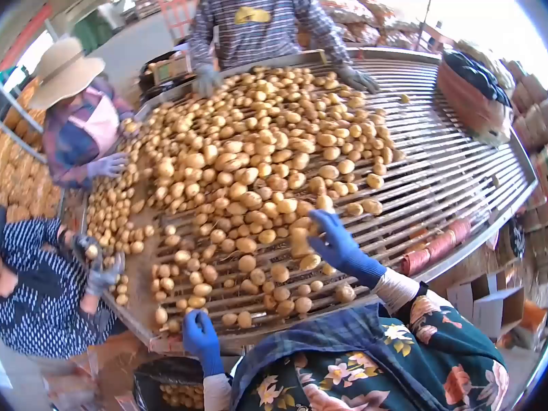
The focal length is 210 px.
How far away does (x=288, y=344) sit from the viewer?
225 mm

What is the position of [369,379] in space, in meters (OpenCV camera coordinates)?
(0.092, 0.162, 0.131)

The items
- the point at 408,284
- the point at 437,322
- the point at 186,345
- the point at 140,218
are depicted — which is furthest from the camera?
the point at 140,218

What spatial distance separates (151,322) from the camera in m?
0.477

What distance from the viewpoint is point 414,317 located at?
228mm

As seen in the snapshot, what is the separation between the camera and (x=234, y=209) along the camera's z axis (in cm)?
53.4

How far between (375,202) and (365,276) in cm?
23.5

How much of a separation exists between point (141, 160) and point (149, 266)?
1.328 ft

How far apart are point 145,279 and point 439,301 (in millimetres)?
744

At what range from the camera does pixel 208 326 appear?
403 millimetres

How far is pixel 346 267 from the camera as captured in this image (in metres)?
0.368

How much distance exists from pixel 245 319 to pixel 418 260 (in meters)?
0.451

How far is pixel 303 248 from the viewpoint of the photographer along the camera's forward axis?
47.6 cm

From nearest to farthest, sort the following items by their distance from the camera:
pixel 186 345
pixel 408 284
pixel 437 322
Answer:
pixel 437 322
pixel 408 284
pixel 186 345

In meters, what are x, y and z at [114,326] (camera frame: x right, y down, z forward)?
(-0.595, 0.456, 0.517)

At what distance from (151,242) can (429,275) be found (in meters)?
0.789

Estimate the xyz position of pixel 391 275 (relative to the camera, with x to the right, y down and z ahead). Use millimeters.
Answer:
(217, 126, 328)

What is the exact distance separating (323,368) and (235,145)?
55.3cm

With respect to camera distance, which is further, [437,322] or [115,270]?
[115,270]

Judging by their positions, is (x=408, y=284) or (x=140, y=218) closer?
(x=408, y=284)

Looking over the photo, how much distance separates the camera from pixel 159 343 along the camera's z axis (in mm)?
417

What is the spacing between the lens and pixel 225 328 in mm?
447

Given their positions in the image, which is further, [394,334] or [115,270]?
[115,270]
